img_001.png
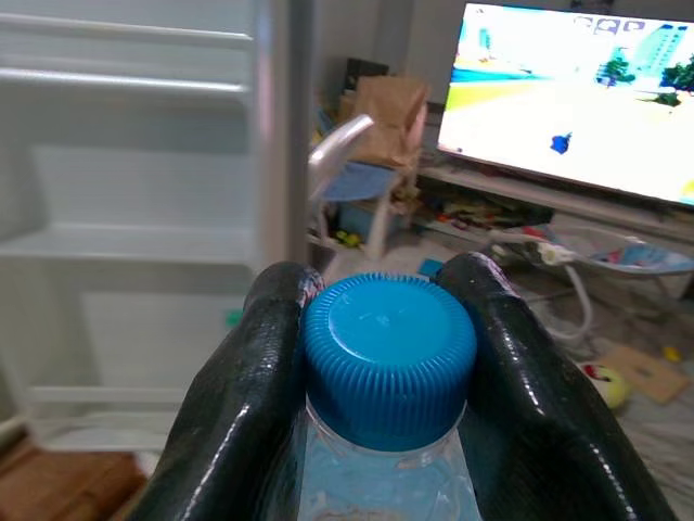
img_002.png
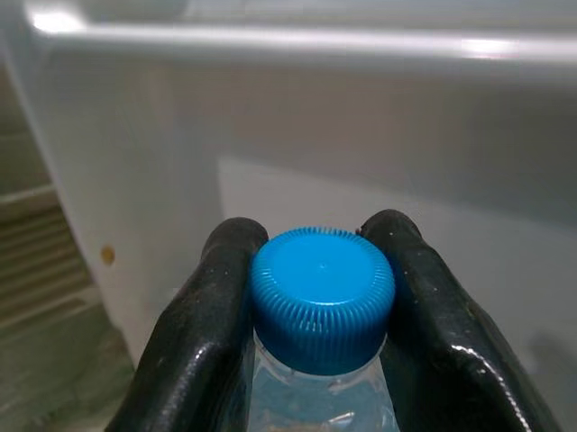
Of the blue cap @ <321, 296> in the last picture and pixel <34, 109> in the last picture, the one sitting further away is pixel <34, 109> in the last picture.
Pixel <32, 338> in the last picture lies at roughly 49.7 cm from the camera.
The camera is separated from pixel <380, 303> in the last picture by 6.7 cm.
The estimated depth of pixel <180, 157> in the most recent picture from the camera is 27.0 cm.
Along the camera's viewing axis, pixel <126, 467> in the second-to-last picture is 82.6 cm out.
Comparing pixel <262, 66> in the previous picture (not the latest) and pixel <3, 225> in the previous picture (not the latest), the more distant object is pixel <3, 225> in the previous picture (not the latest).
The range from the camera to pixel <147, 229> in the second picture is 28.7 cm.
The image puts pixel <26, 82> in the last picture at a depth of 20.1 cm.
